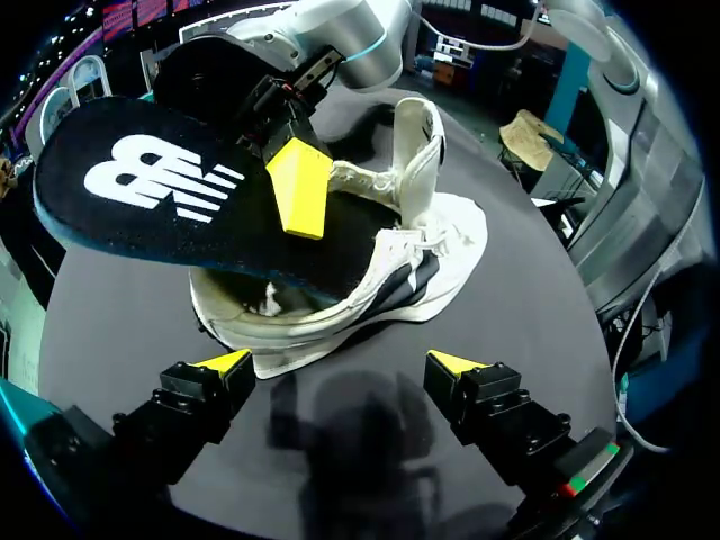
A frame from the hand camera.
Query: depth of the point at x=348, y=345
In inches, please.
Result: 7.8
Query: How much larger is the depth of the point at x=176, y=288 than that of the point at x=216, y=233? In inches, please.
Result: 5.7
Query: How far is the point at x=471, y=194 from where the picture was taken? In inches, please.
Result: 13.2
